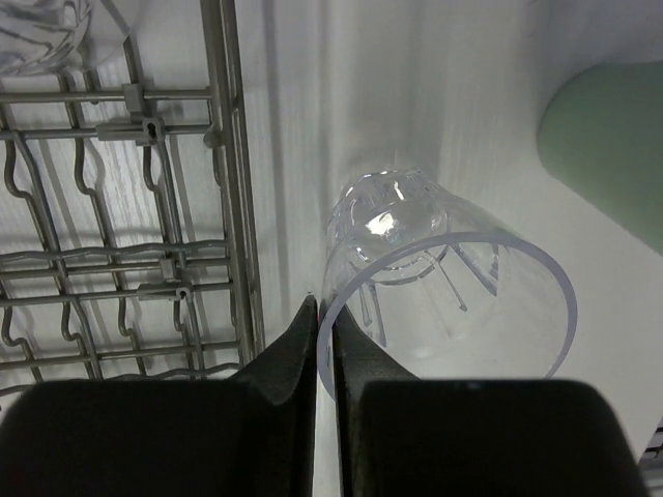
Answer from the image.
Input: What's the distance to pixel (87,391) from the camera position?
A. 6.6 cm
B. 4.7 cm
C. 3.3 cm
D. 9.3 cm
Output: C
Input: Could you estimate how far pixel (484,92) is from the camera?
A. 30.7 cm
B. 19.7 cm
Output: B
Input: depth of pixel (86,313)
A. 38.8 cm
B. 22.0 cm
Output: B
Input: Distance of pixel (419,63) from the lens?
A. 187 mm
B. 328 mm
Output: A
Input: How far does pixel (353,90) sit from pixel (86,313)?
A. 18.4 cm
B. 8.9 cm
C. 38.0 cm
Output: A
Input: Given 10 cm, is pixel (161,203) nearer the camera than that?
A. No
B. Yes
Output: A
